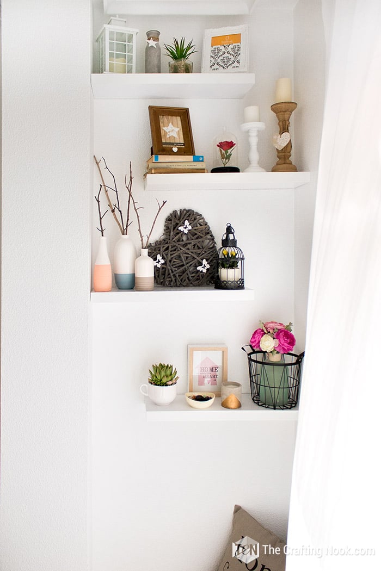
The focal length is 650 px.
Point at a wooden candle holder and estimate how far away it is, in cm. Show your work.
Pixel: (284, 128)
Edge pixels: (284, 101), (284, 172)
Apparent size = 172 - 101 = 71 px
True size: about 26.9 cm
Depth = focal length * true size / apparent size = 650 * 26.9 / 71 = 246.3 cm
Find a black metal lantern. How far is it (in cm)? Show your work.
Pixel: (229, 263)
Edge pixels: (228, 222), (229, 289)
Apparent size = sqrt((229 - 228)^2 + (289 - 222)^2) = 67 px
True size: about 25.3 cm
Depth = focal length * true size / apparent size = 650 * 25.3 / 67 = 245.4 cm
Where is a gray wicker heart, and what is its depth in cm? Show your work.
Pixel: (184, 251)
Edge pixels: (182, 286), (188, 208)
Apparent size = sqrt((188 - 182)^2 + (286 - 208)^2) = 78 px
True size: about 30.7 cm
Depth = focal length * true size / apparent size = 650 * 30.7 / 78 = 255.8 cm
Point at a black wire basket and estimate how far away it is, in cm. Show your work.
Pixel: (274, 378)
Edge pixels: (250, 345), (293, 407)
Apparent size = sqrt((293 - 250)^2 + (407 - 345)^2) = 75 px
True size: about 28.6 cm
Depth = focal length * true size / apparent size = 650 * 28.6 / 75 = 247.9 cm
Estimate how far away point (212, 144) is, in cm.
255.7
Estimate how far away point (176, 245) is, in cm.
253.8
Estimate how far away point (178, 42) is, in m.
2.545
